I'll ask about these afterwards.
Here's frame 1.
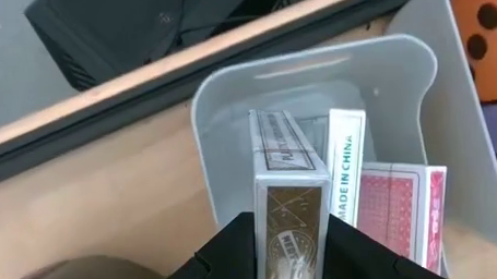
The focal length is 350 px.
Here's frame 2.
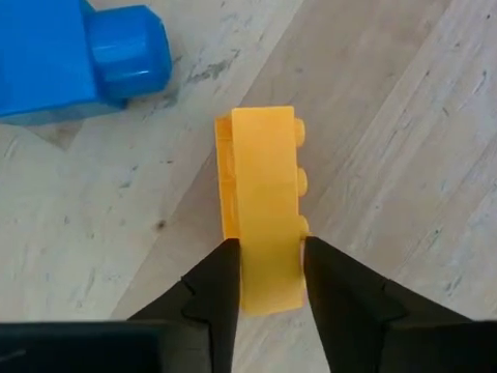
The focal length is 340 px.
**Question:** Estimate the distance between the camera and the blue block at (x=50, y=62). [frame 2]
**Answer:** 0.092 meters.

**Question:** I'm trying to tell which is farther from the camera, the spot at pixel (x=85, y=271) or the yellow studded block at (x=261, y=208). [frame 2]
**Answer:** The spot at pixel (x=85, y=271).

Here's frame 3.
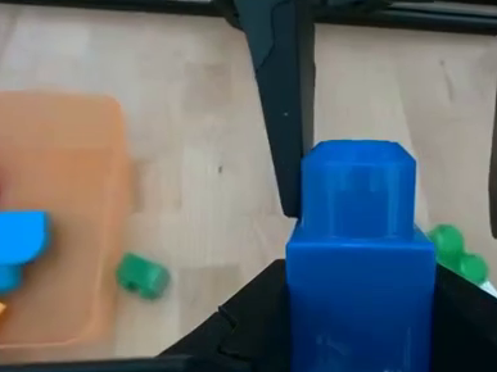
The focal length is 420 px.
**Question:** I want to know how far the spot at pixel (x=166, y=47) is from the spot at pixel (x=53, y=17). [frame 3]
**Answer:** 0.115 meters.

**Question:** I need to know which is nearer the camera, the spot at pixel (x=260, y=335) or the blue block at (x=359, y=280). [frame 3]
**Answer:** The spot at pixel (x=260, y=335).

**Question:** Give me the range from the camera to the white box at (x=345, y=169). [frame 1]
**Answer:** 0.171 meters.

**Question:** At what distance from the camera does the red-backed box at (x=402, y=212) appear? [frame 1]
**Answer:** 0.191 meters.

